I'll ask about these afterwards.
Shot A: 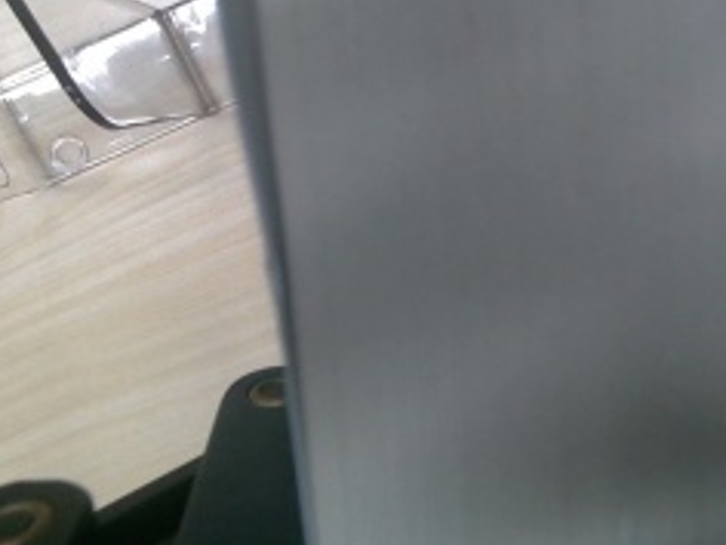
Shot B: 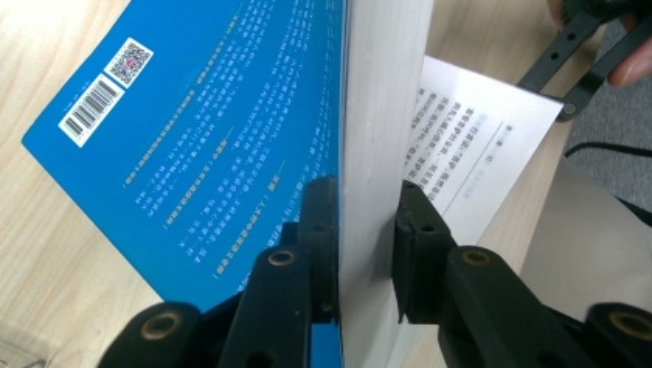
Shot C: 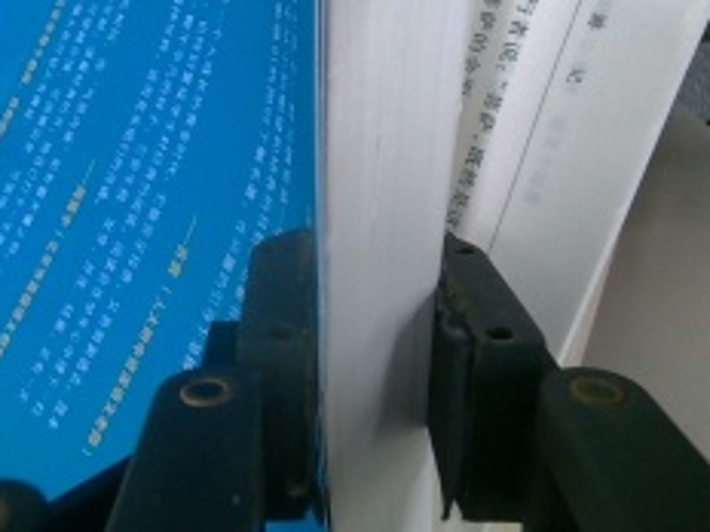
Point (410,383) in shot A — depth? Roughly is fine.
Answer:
around 6cm
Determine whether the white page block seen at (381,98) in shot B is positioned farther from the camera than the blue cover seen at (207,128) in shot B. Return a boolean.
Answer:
false
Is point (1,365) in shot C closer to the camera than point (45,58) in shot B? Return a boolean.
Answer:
true
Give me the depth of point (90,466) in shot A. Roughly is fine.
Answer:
around 34cm
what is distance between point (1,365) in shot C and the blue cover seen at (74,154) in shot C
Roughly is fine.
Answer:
around 7cm
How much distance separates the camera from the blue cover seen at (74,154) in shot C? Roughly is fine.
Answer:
around 19cm
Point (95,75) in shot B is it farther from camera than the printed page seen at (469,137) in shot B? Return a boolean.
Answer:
true
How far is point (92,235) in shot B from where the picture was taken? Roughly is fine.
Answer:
around 22cm
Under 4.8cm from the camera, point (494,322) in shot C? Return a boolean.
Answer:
false
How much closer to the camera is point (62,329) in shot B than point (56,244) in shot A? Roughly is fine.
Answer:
10cm
